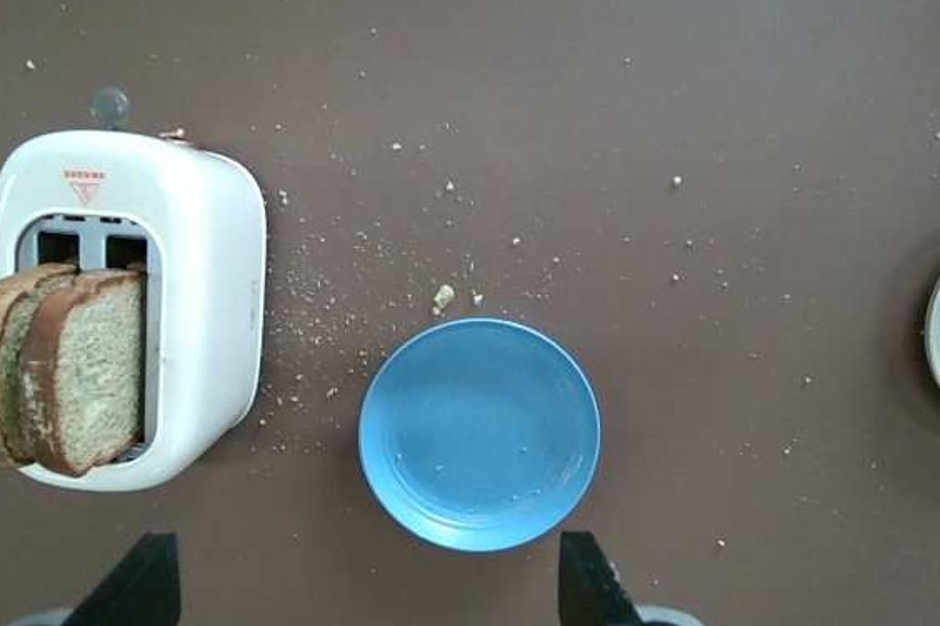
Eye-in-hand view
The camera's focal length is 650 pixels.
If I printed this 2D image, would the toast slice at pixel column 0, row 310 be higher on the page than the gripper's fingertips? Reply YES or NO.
YES.

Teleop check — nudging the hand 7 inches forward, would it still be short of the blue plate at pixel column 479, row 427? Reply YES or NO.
YES.

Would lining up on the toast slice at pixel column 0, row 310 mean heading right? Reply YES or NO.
NO.

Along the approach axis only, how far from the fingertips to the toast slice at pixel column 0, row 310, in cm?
15.9 centimeters.

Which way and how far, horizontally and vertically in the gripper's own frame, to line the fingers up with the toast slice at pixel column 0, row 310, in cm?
Left by 19.5 centimeters, then up by 4.4 centimeters.

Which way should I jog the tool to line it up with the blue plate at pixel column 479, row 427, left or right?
Right.

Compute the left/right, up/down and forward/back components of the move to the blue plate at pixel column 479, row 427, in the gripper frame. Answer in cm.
Right by 6.6 centimeters, then down by 7.7 centimeters, then forward by 37.6 centimeters.

